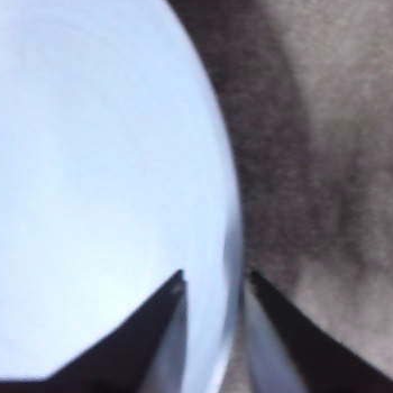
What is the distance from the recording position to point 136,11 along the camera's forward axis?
0.479 ft

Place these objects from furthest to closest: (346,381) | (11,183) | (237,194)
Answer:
1. (11,183)
2. (237,194)
3. (346,381)

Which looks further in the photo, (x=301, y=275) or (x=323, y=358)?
(x=301, y=275)

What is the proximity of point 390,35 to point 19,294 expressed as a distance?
154mm

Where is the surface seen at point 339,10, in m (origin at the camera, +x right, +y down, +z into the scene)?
(0.038, -0.050, 0.134)

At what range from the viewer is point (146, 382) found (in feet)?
0.281

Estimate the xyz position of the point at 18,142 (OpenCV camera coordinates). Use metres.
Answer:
(-0.064, -0.020, 0.186)

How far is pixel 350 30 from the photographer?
133 mm

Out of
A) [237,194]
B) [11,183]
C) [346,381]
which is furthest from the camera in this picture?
[11,183]

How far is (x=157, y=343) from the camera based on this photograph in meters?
0.093

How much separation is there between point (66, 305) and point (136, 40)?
0.095 metres

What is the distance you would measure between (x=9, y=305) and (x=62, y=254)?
35 mm

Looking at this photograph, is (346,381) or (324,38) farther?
(324,38)

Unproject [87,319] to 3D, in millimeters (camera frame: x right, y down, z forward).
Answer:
(-37, 42, 176)

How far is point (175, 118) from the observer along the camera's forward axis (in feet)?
0.489

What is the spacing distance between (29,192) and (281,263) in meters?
0.095

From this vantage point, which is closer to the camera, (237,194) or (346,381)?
(346,381)

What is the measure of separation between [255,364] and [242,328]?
4.3cm

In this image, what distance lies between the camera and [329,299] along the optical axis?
0.465 ft

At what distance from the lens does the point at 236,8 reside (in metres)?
0.149

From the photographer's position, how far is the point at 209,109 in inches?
5.37

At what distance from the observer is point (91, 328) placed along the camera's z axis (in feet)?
0.577
